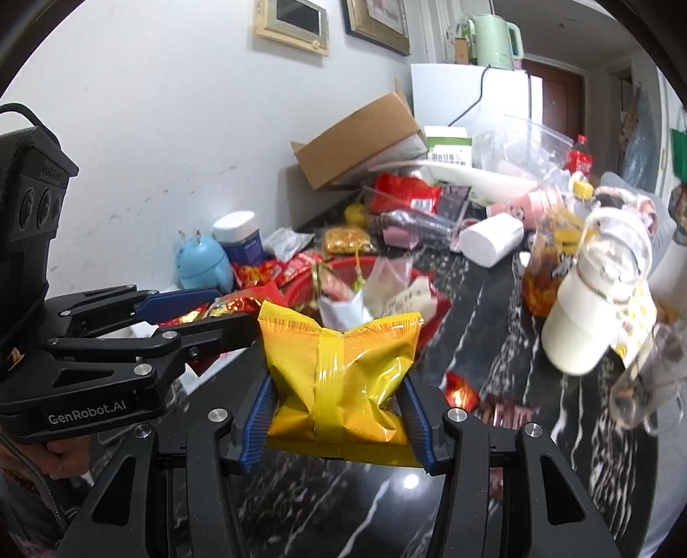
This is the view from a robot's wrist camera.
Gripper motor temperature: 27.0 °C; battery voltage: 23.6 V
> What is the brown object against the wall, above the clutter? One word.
Box
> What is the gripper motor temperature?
27.0 °C
> The surface at (305,261) or the surface at (550,344), which one's closer?
the surface at (550,344)
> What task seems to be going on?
Picking up a snack packet
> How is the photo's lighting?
Bright indoor lighting
> Of the surface at (203,193) and the point at (340,378), which sits deeper in the scene?
the surface at (203,193)
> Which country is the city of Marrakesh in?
Morocco
